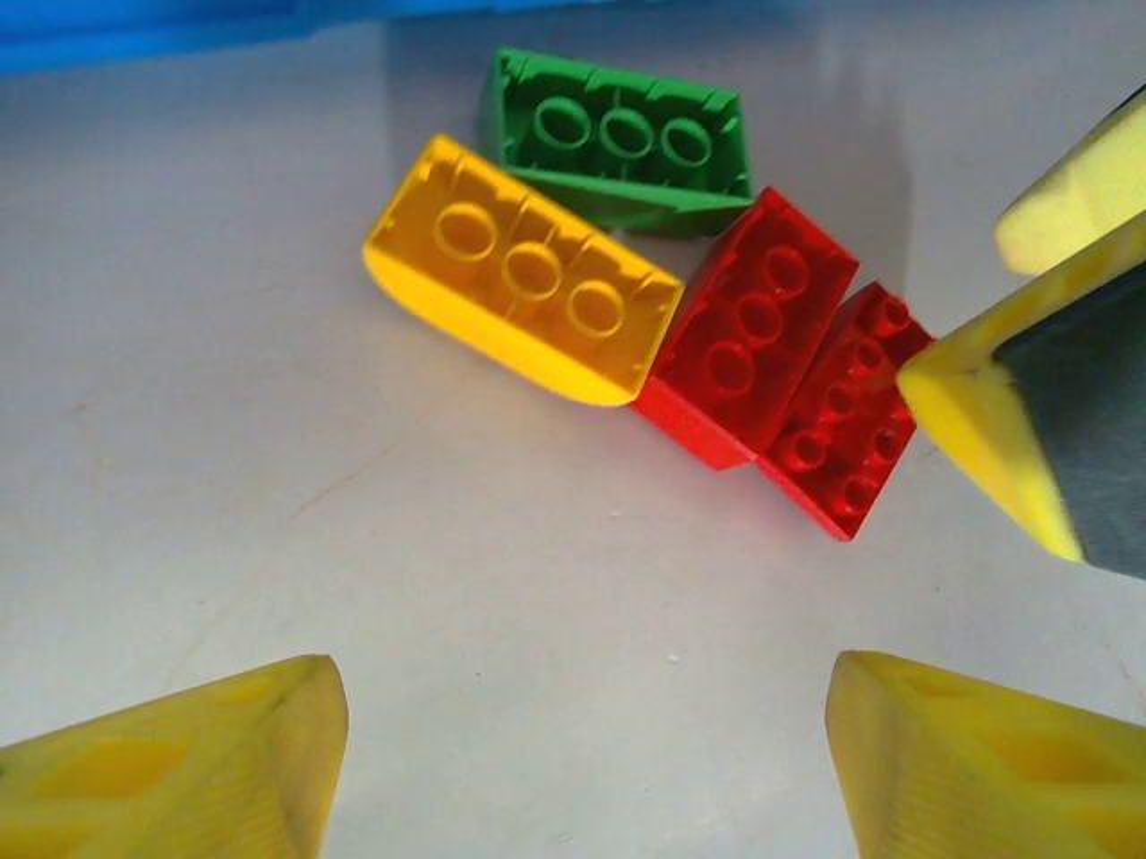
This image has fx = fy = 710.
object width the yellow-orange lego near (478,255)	36 millimeters
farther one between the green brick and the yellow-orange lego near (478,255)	The green brick
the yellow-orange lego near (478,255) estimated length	64 millimeters
